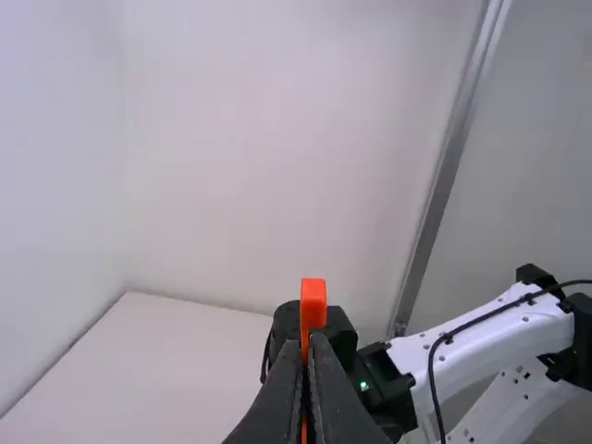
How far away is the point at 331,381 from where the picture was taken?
6.8 centimetres

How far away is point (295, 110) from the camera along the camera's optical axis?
33.47 inches

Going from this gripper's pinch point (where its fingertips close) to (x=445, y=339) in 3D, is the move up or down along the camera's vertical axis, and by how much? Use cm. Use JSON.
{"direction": "down", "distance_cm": 8.2}

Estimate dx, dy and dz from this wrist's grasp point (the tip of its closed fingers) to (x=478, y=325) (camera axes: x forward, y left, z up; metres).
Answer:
(0.278, -0.181, -0.069)

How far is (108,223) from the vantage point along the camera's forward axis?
35.60 inches

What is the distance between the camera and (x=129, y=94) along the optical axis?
856 millimetres

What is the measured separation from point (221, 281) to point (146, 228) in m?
0.250

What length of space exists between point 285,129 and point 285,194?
16.3 cm

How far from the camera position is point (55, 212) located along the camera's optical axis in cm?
71.0

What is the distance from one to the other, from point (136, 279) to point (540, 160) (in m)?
1.096

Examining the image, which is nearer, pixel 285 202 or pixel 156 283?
pixel 285 202

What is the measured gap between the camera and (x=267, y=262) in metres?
0.992

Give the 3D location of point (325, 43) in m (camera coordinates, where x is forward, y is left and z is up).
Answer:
(0.796, -0.047, 0.405)

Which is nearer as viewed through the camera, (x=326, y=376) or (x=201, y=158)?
(x=326, y=376)

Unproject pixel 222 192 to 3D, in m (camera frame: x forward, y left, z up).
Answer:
(0.930, 0.210, 0.084)

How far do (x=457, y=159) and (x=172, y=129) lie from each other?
68.5 cm

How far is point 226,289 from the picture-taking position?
102.9 cm

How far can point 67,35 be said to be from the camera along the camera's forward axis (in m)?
0.669

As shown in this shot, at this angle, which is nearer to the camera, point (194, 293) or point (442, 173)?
point (442, 173)

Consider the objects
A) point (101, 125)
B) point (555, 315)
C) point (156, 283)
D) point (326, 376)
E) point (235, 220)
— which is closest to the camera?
point (326, 376)

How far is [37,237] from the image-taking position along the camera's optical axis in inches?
26.41

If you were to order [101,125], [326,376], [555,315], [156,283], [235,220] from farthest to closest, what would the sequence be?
[156,283] → [235,220] → [101,125] → [555,315] → [326,376]

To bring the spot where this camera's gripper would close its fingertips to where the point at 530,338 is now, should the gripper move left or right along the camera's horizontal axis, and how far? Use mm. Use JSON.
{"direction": "right", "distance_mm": 229}

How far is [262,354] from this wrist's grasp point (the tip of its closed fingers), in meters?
0.852

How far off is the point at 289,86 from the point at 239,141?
17.8 centimetres

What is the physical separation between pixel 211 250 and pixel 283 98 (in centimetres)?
44.3

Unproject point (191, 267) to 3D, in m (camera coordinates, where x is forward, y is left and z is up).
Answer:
(1.012, 0.314, -0.118)
